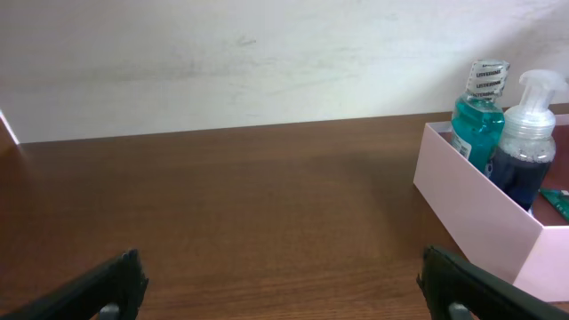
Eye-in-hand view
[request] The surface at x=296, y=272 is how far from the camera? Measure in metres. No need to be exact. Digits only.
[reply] 0.29
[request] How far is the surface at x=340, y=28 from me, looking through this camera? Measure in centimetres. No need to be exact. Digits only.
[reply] 54
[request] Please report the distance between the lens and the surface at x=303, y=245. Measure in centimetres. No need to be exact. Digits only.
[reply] 32
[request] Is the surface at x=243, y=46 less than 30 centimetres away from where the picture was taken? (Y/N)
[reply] N
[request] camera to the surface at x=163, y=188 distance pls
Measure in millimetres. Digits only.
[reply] 440
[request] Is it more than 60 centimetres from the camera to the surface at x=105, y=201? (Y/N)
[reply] N
